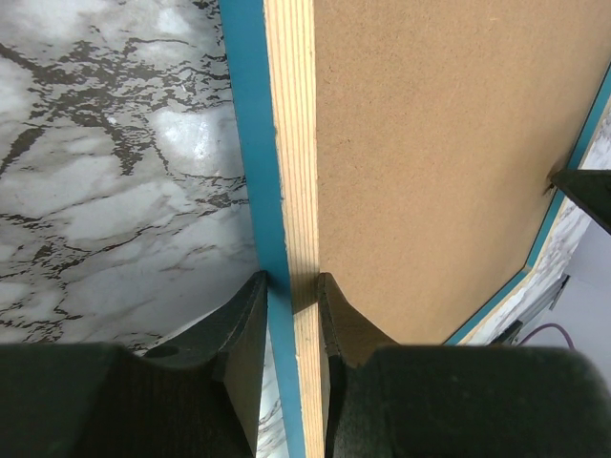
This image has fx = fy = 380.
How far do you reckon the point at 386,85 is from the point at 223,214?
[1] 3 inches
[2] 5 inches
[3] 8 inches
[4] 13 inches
1
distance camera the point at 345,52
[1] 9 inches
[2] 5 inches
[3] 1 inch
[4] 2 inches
2
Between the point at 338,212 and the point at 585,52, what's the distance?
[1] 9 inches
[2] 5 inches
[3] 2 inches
1
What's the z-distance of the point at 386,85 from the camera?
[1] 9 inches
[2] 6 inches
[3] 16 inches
2
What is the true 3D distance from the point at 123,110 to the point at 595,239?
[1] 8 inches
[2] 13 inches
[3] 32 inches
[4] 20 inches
3
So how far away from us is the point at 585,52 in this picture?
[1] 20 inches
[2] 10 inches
2
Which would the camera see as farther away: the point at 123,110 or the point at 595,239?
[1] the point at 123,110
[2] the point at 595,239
2
